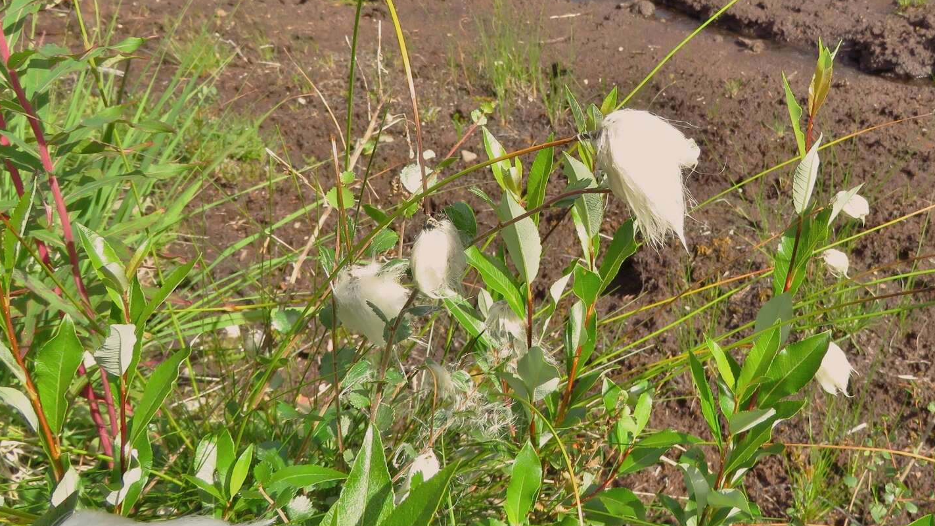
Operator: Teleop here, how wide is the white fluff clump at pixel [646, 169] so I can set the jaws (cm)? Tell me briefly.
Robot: Side to side, the width of the white fluff clump at pixel [646, 169] is about 2.8cm.
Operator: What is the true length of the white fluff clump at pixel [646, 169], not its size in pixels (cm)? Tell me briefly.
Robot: A ruler laid along the white fluff clump at pixel [646, 169] would read about 4.3cm.
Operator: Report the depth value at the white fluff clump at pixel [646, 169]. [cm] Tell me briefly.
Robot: The z-distance from the camera to the white fluff clump at pixel [646, 169] is 31.0cm.
